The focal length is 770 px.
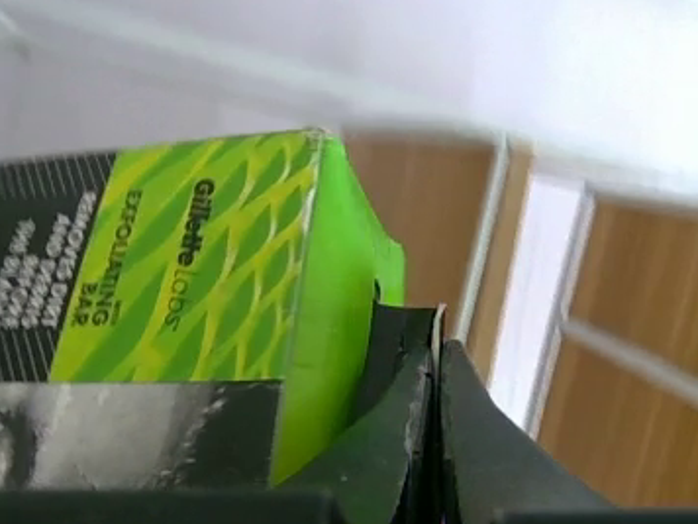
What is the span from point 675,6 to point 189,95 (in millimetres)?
398

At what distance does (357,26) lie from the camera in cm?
52.5

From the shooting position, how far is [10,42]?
1.416 ft

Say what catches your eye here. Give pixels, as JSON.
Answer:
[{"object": "pack", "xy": [193, 275]}]

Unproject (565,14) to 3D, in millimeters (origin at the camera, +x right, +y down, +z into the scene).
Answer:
(166, -190, 572)

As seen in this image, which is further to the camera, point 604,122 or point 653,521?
point 604,122

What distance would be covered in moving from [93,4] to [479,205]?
12.25 inches

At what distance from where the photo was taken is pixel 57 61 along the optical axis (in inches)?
17.64

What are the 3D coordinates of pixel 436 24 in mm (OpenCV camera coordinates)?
(62, -169, 542)

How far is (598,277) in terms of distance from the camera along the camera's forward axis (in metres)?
0.458

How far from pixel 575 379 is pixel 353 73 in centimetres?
25.2

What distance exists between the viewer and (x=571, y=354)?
47.3cm

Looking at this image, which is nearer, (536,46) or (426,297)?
(426,297)

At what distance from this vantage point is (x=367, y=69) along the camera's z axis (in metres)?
0.531

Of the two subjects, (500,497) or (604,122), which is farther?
(604,122)

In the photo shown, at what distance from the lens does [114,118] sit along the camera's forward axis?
46.0cm

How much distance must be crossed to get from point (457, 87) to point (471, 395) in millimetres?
469

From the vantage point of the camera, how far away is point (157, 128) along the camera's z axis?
0.472 metres
